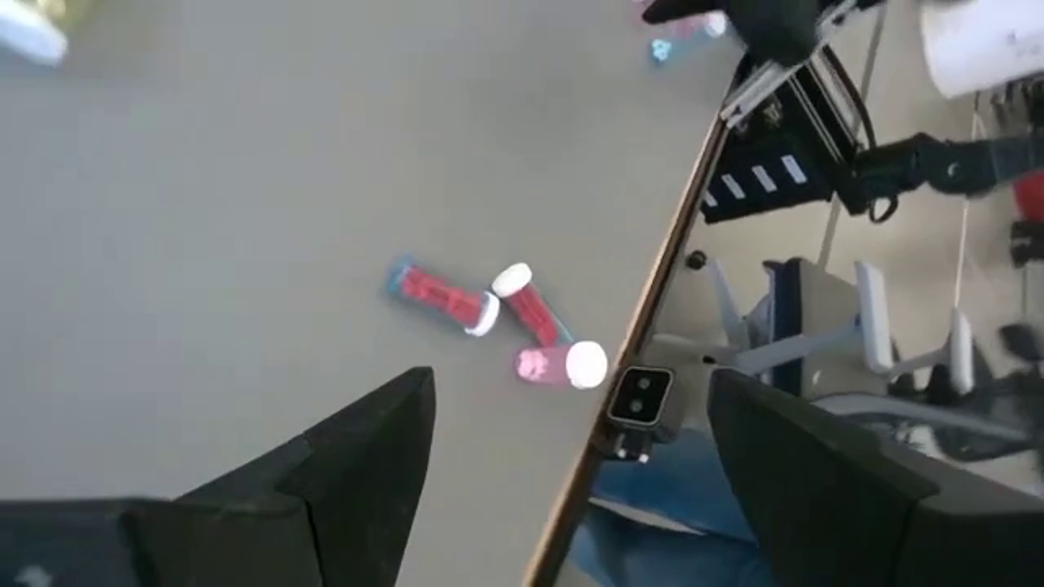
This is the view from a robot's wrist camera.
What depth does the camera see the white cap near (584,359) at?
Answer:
Estimated at 30.3 cm.
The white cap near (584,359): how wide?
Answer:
It's about 2.4 cm across.
